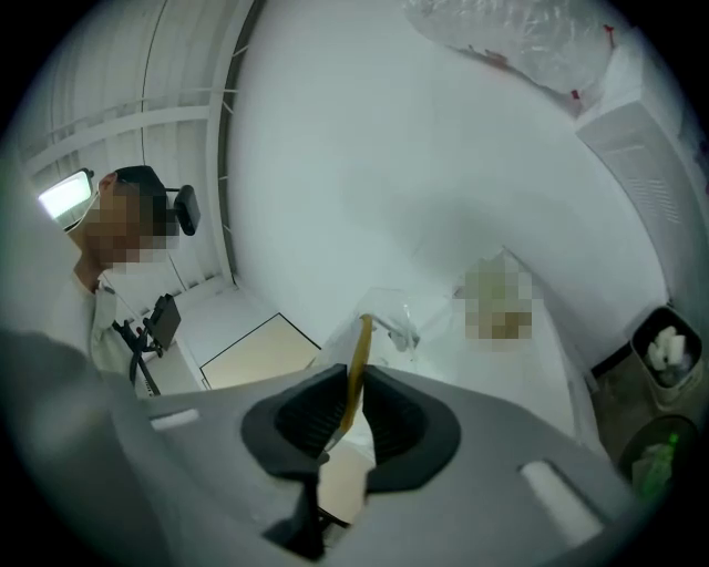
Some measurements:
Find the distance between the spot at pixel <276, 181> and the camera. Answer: Depth: 78.1cm.
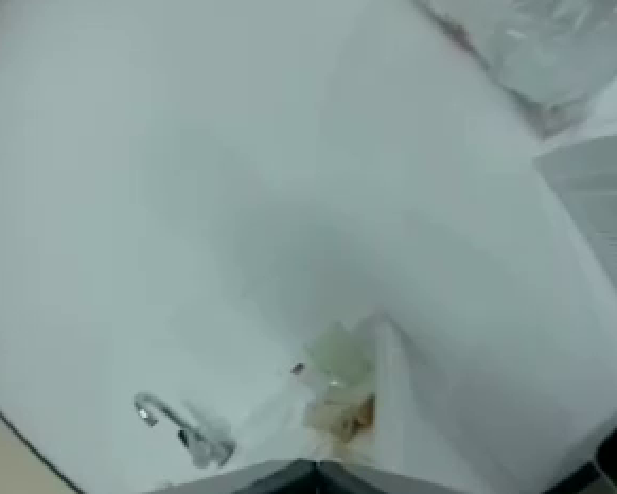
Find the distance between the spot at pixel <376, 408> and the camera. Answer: Depth: 32.3cm.
